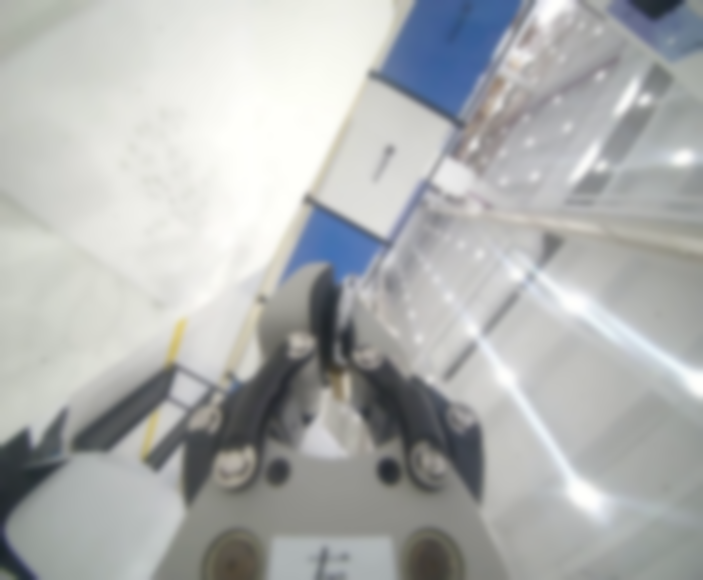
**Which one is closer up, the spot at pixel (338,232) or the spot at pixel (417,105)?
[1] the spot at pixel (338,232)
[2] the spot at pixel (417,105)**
2

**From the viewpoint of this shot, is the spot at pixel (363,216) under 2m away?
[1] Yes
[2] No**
2

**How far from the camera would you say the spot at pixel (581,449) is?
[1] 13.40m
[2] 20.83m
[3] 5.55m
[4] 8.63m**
3

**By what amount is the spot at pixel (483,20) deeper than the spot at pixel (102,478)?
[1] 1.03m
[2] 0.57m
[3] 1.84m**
3

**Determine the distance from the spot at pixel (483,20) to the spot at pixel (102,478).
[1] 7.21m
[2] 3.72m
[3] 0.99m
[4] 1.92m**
2

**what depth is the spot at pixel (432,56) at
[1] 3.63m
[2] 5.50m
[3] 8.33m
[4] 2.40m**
4

